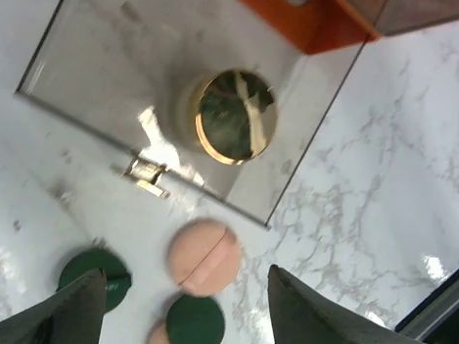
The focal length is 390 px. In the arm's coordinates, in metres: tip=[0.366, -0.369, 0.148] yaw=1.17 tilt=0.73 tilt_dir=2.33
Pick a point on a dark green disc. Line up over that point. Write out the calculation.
Dark green disc: pixel (195, 320)
Where the gripper would land: (123, 217)
Error right in the picture ~ 0.050 m
Error up in the picture ~ -0.083 m
Picture right, in the arm's axes = (cos(yaw), sin(yaw)) = (cos(1.17), sin(1.17)) = (0.390, 0.921)
Picture up, in the arm's axes = (-sin(yaw), cos(yaw)) = (-0.921, 0.390)
Move = error right * picture right + error up * picture up = 0.050 * (0.390, 0.921) + (-0.083) * (-0.921, 0.390) = (0.096, 0.014) m
Goal = tip + move = (0.366, -0.369) + (0.096, 0.014) = (0.462, -0.355) m
Distance to move = sqrt(0.096**2 + 0.014**2) = 0.097 m
Lined up before the move (within 0.02 m)? 0.097 >= 0.02, so no
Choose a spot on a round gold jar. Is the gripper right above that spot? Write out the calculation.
Round gold jar: pixel (229, 113)
Where the gripper would land: (123, 217)
Error right in the picture ~ 0.056 m
Error up in the picture ~ 0.068 m
Picture right, in the arm's axes = (cos(yaw), sin(yaw)) = (cos(1.17), sin(1.17)) = (0.390, 0.921)
Picture up, in the arm's axes = (-sin(yaw), cos(yaw)) = (-0.921, 0.390)
Move = error right * picture right + error up * picture up = 0.056 * (0.390, 0.921) + 0.068 * (-0.921, 0.390) = (-0.041, 0.078) m
Goal = tip + move = (0.366, -0.369) + (-0.041, 0.078) = (0.325, -0.291) m
Distance to move = sqrt((-0.041)**2 + 0.078**2) = 0.088 m
Lined up (within 0.02 m)? 0.088 >= 0.02, so no
